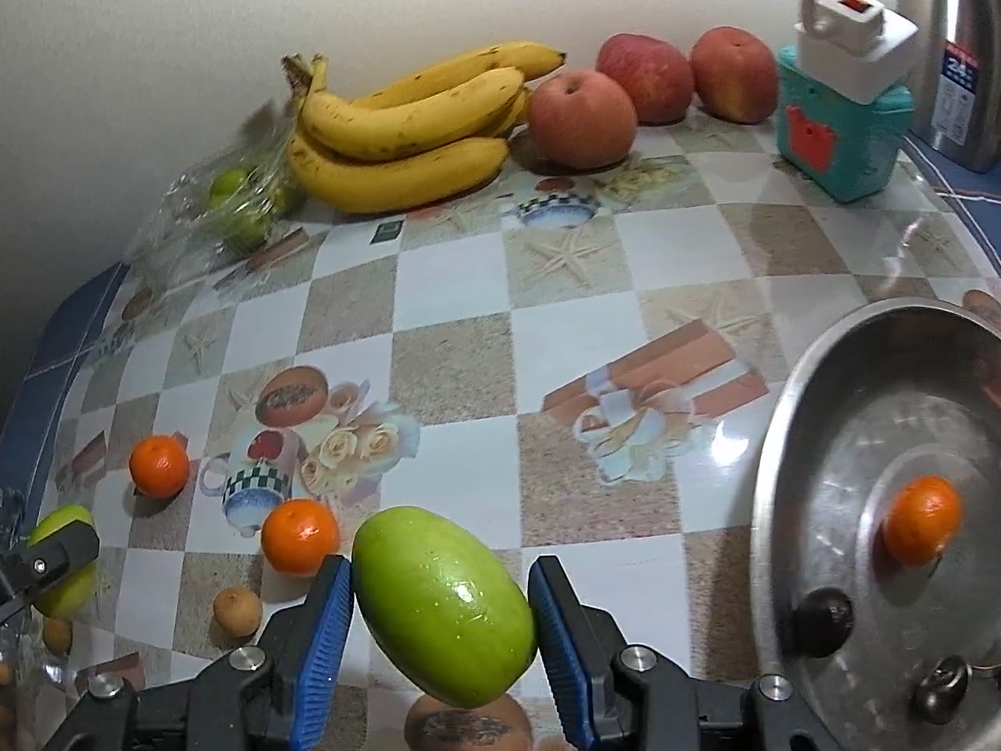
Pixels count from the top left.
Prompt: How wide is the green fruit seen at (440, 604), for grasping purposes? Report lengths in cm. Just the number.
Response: 3.4

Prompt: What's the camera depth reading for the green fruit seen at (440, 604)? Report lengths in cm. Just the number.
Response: 9.8

